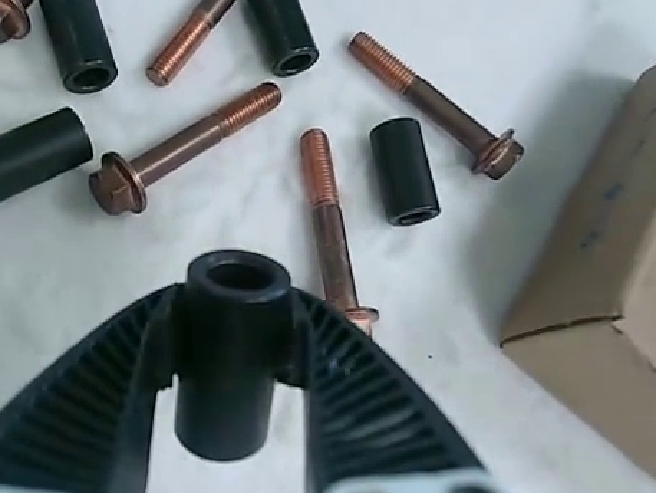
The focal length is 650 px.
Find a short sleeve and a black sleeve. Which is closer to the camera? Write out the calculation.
Short sleeve: pixel (405, 170), depth ≈ 22.0 cm
Black sleeve: pixel (233, 367), depth ≈ 12.3 cm
Depths: 12.3 < 22.0
Closer: black sleeve
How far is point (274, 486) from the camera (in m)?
0.187
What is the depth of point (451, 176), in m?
0.242
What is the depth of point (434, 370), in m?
0.213
